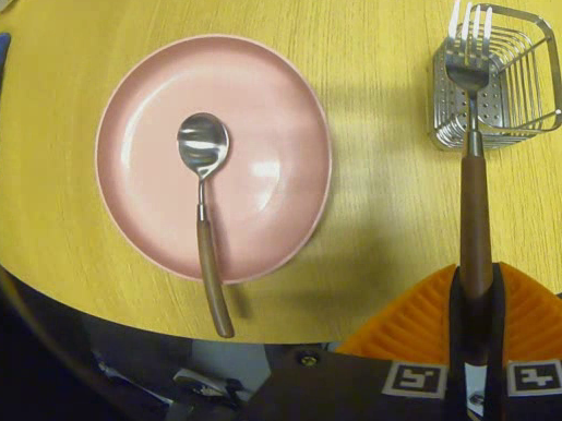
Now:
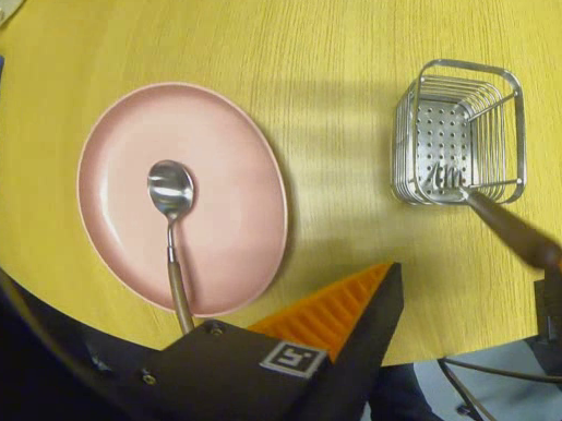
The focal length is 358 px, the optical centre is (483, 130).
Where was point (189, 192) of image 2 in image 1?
[223, 143]
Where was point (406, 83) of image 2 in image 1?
[439, 40]
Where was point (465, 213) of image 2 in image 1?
[499, 160]
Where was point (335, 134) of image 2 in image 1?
[373, 86]
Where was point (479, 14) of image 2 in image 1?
out of view
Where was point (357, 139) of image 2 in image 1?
[394, 91]
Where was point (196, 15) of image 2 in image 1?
out of view
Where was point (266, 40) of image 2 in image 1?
[301, 1]
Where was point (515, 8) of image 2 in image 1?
out of view
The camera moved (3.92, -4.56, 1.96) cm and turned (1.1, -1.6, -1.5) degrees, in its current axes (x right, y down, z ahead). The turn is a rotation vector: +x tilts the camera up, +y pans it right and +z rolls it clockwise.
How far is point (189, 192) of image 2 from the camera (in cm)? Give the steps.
Same point in image 1: (223, 143)
Lens distortion: too large to triangulate
Depth ≈ 20.8 cm
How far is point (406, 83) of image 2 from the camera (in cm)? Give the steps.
Same point in image 1: (439, 40)
Lens distortion: too large to triangulate
Depth ≈ 33.5 cm
